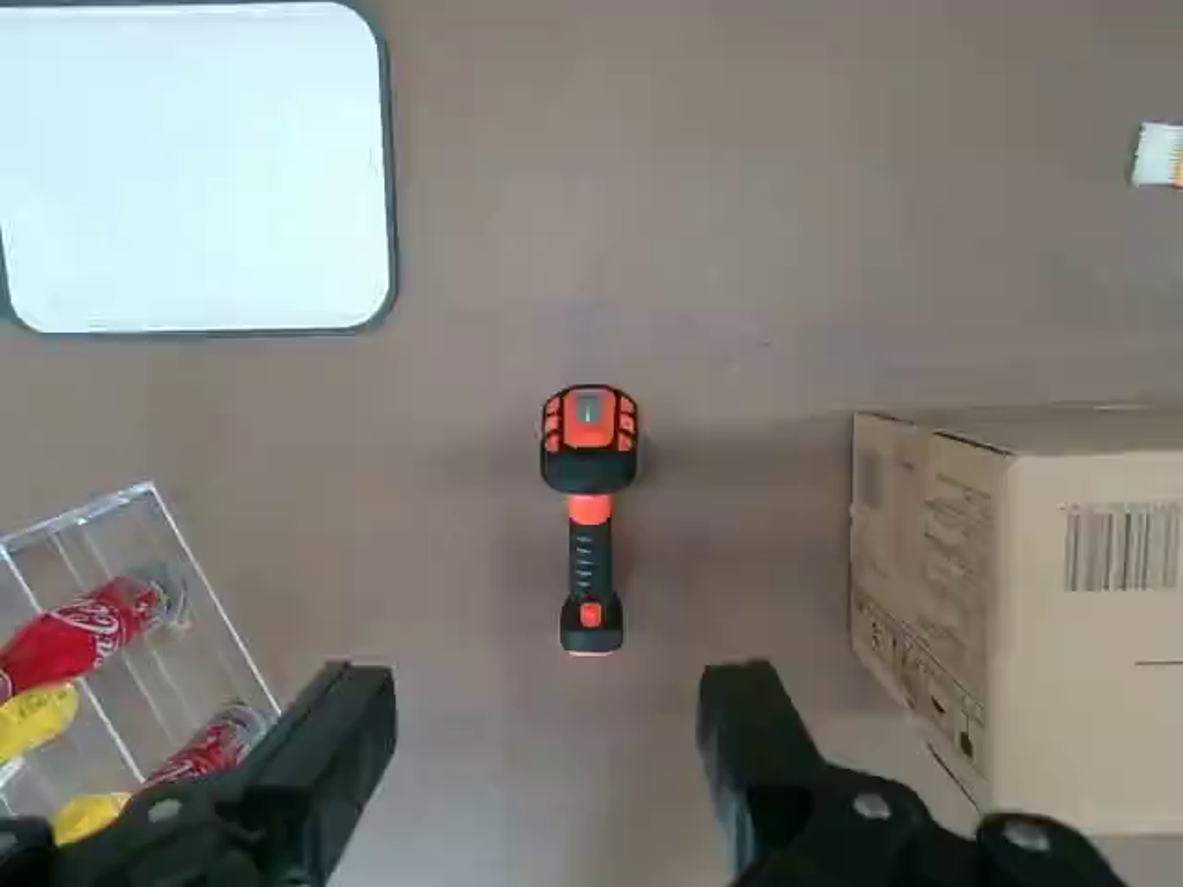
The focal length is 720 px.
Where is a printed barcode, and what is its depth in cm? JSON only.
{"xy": [1119, 546], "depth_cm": 34.4}
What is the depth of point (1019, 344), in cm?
55.6
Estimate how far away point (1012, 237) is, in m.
0.544
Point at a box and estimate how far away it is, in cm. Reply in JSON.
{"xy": [1017, 590], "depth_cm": 35.1}
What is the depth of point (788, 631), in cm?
59.8
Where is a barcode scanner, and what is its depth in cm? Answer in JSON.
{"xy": [588, 420], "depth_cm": 50.1}
